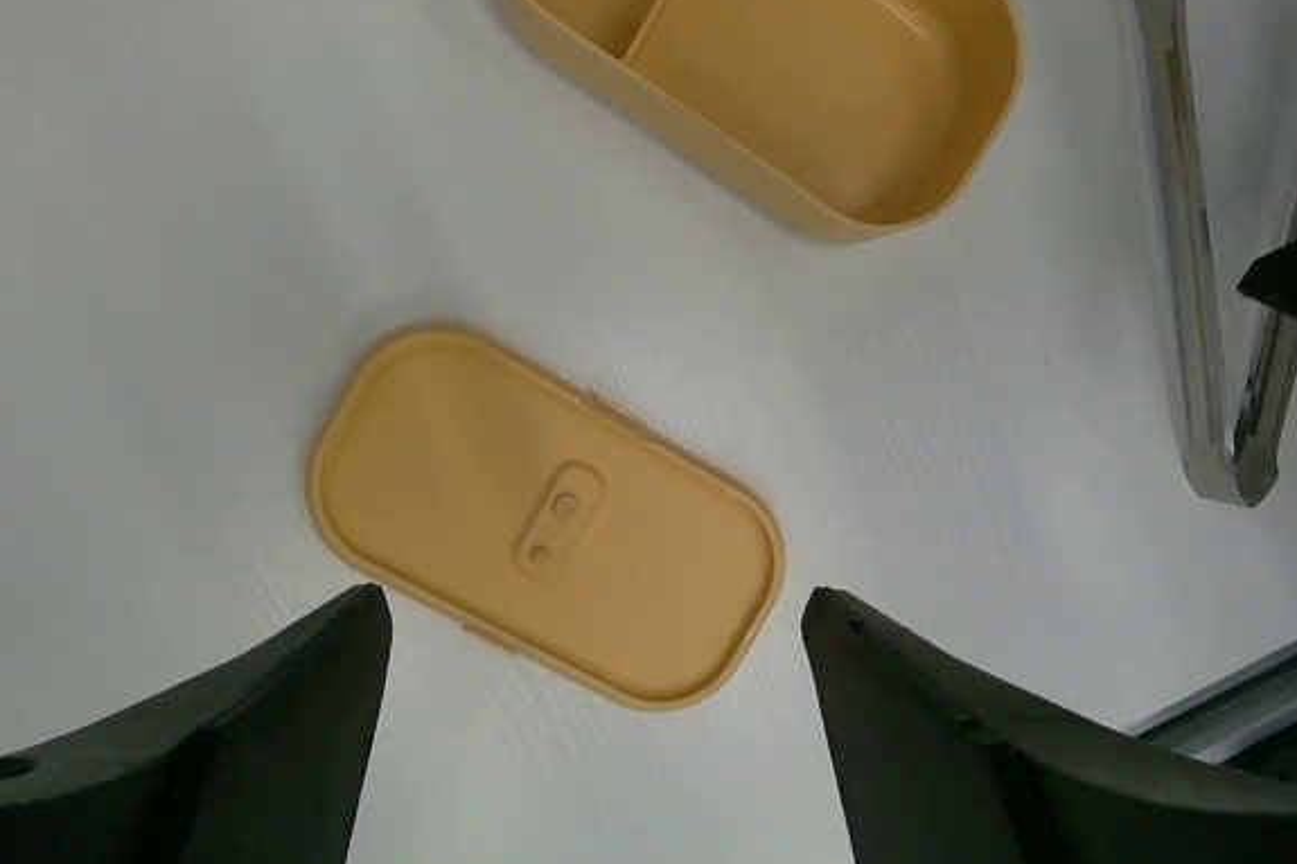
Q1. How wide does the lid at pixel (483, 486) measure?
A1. 10.0cm

